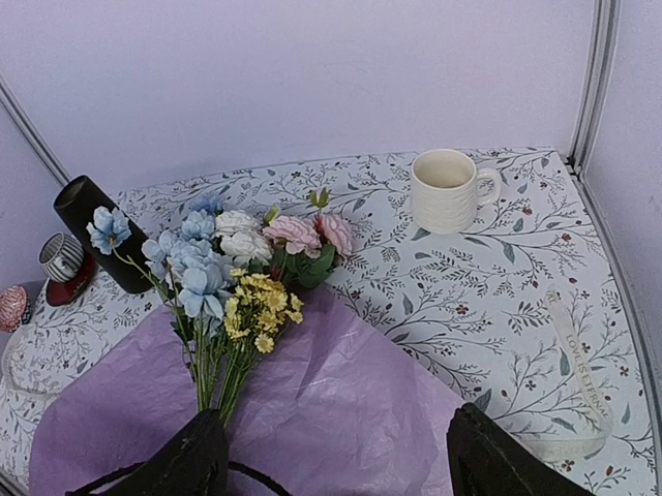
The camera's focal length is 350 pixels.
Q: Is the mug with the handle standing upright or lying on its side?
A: The mug is standing upright.
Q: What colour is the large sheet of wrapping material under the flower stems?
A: The sheet is purple.
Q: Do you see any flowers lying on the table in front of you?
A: Yes, there are flowers lying on the table.
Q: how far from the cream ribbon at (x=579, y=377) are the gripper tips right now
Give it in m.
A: 0.371 m
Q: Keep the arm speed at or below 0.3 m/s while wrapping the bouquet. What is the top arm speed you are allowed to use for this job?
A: The top arm speed allowed is 0.3 m/s.
